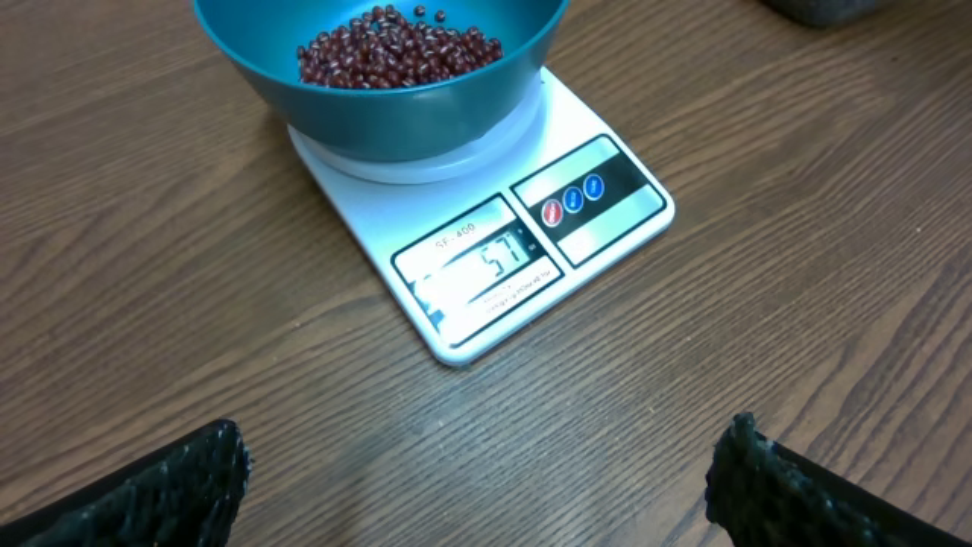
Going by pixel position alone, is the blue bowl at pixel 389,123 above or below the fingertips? The blue bowl at pixel 389,123 appears above the fingertips in the photo.
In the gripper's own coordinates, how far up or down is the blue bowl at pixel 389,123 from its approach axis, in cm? Go 4.0 cm up.
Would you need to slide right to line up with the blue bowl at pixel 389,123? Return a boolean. False
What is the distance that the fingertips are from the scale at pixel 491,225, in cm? 16.5 cm, roughly.
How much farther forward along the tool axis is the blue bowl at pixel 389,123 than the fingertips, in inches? 5.1 in.
